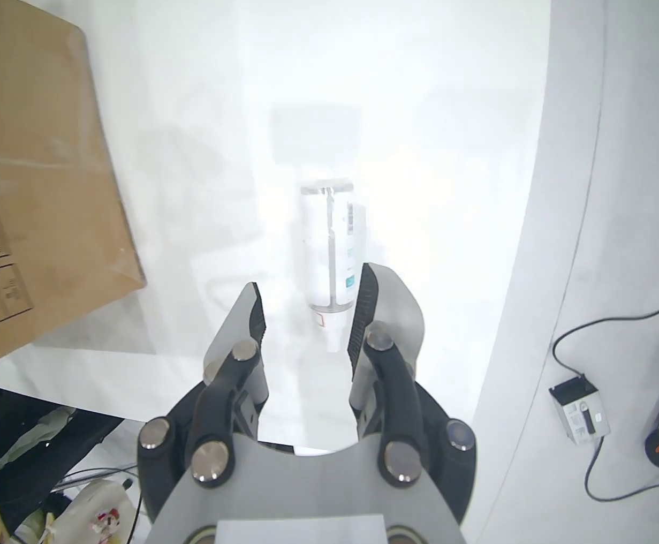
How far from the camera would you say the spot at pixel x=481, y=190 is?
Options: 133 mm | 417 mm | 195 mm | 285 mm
195 mm
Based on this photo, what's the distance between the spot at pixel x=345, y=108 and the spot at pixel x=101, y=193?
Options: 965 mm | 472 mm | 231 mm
231 mm
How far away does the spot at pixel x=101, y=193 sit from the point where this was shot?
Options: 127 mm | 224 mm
224 mm
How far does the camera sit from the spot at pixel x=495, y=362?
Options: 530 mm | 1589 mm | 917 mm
917 mm
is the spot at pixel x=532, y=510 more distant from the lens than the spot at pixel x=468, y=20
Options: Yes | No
Yes
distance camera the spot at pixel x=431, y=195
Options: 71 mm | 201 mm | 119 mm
201 mm
